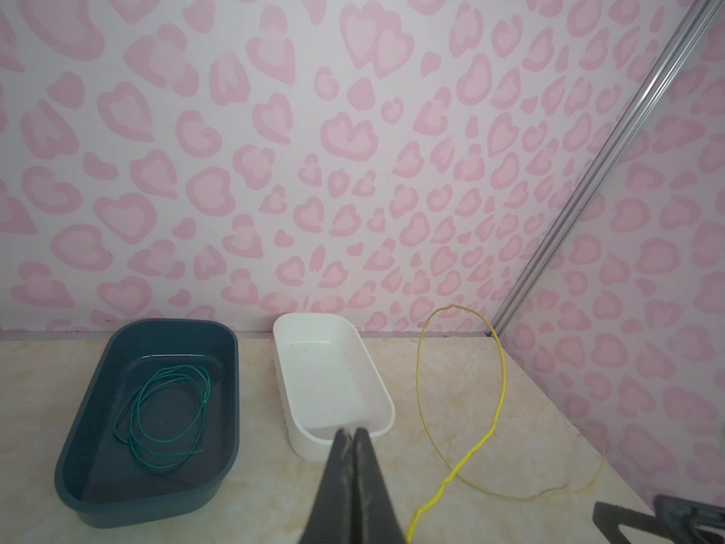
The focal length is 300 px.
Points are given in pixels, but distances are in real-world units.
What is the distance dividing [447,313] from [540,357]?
270 millimetres

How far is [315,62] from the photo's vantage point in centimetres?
42.8

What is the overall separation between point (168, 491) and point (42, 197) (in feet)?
1.252

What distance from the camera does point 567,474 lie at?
22.71 inches

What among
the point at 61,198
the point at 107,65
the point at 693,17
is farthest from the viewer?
the point at 693,17

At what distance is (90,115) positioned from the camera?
1.181ft

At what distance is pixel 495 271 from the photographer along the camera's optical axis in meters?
0.811

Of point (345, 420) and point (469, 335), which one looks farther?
point (469, 335)

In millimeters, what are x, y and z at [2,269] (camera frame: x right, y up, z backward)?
(-496, 4, -398)

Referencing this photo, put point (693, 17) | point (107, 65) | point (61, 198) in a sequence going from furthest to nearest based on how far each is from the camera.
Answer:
1. point (693, 17)
2. point (61, 198)
3. point (107, 65)

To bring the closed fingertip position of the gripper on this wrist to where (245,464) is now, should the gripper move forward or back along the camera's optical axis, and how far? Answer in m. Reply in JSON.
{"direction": "forward", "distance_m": 0.299}

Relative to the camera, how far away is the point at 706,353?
58.5 cm

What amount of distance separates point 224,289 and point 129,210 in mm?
184

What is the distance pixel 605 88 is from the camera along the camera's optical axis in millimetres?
641

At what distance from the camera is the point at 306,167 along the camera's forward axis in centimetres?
49.5

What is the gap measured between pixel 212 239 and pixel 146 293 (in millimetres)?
140

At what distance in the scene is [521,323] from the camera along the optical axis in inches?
34.83

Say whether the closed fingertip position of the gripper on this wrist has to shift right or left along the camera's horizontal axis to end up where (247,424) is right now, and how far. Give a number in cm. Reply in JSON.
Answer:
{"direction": "left", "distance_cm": 16.3}

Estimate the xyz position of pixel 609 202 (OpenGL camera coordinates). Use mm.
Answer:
(567, 149, -726)

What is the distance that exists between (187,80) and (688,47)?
0.904 m

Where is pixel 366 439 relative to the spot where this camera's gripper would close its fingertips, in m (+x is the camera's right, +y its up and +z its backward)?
(0.006, 0.006, 0.007)

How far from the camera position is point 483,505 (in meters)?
0.469

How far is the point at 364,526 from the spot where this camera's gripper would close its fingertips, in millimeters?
35

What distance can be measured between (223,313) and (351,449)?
21.63 inches

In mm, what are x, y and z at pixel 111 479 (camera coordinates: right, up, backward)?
(-281, -216, -328)

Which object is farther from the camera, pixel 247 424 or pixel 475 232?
pixel 475 232

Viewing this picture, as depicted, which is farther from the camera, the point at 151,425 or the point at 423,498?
the point at 423,498
